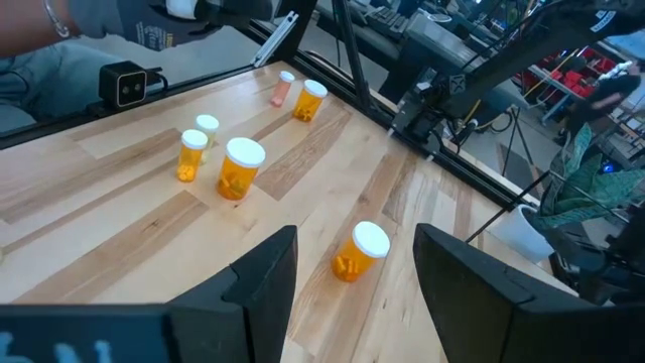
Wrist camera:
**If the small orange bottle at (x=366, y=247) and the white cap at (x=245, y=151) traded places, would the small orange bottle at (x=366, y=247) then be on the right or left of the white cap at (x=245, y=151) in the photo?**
left

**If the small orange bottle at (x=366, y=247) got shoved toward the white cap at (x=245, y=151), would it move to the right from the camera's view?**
no

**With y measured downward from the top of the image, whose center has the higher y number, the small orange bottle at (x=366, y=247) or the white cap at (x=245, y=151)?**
the small orange bottle

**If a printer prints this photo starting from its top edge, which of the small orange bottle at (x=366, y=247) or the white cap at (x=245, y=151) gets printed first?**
the white cap

